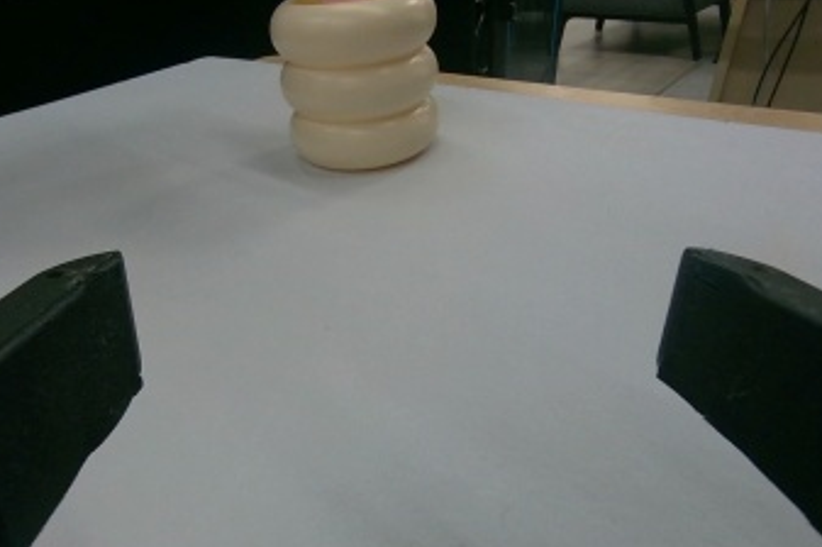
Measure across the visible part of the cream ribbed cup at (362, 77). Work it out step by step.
Actual size ≈ 9.5 cm
Edges: (285, 87), (437, 69)
Size in pixels = √((437 - 285)² + (87 - 69)²) = 153 px
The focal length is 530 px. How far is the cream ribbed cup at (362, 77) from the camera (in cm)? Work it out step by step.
Distance from the camera = focal length × actual size / size in pixels = 530 × 9.5 / 153 = 32.9 cm
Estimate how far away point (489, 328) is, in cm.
21.0
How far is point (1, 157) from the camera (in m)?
0.446
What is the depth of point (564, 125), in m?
0.378
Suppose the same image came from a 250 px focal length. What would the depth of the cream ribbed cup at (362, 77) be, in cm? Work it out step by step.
Distance from the camera = focal length × actual size / size in pixels = 250 × 9.5 / 153 = 15.5 cm
